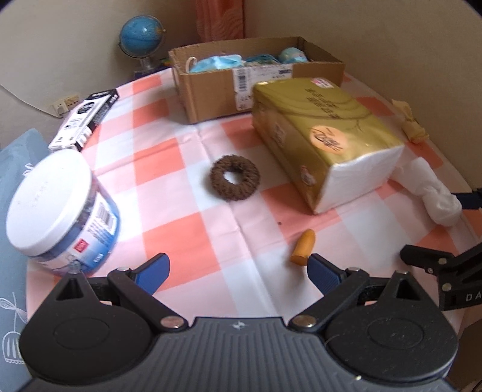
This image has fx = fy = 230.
Q: Compute the depth of the white-lidded plastic jar at [57, 208] in camera coordinates. (in cm)
A: 12
Q: Estimate how far from the lens the black-and-white carton at [84, 120] is. (in cm)
A: 27
Q: At what distance from the camera does the point at [207, 235] appear? (in cm)
A: 18
Q: How far is the point at [366, 95] from me, looking through this camera? (in cm)
A: 31
Q: how far past the point at [132, 158] is the point at [229, 49], depth-wise
(in cm)
A: 7
Q: Could you estimate how far the point at [114, 176] is from the camera? (in cm)
A: 22
